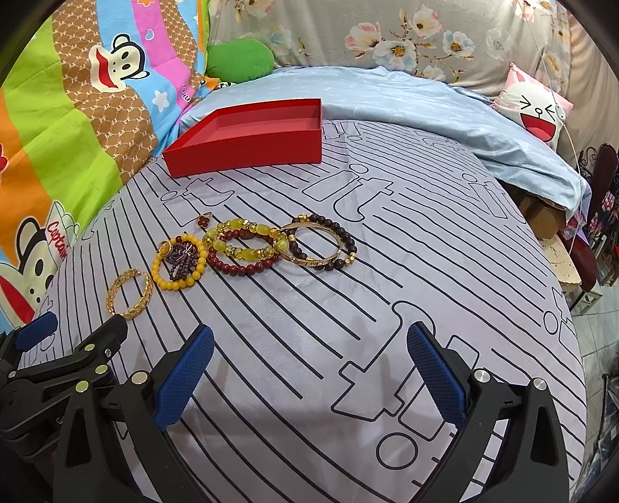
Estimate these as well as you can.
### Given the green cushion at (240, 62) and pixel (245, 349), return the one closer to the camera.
pixel (245, 349)

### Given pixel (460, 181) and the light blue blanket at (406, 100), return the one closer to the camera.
pixel (460, 181)

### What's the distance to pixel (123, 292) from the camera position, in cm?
18.6 cm

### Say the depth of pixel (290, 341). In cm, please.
15.6 cm

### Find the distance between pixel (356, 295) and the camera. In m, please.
0.177 m

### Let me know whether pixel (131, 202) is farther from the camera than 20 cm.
yes

